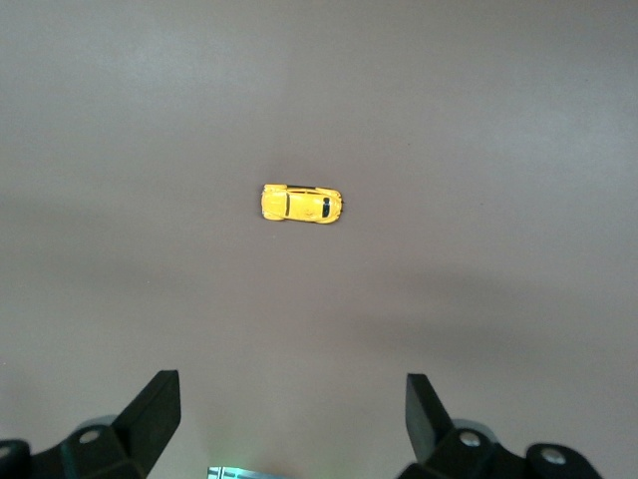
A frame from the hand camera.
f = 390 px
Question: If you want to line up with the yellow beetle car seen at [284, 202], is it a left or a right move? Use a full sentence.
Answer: To grasp the yellow beetle car seen at [284, 202], the jaws have to slide left.

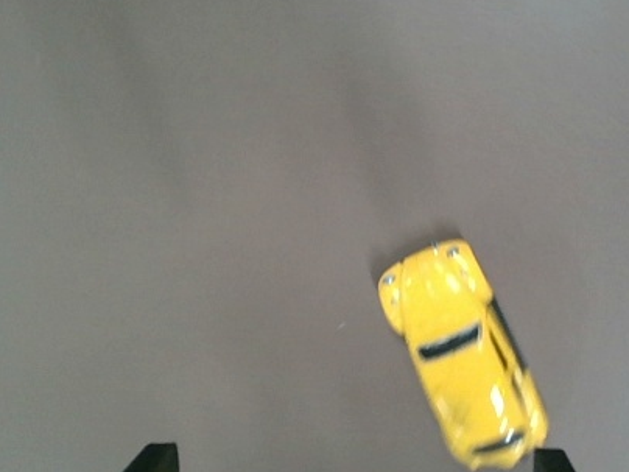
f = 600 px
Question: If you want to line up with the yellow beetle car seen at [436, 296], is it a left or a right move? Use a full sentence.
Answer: To grasp the yellow beetle car seen at [436, 296], the jaws have to slide right.

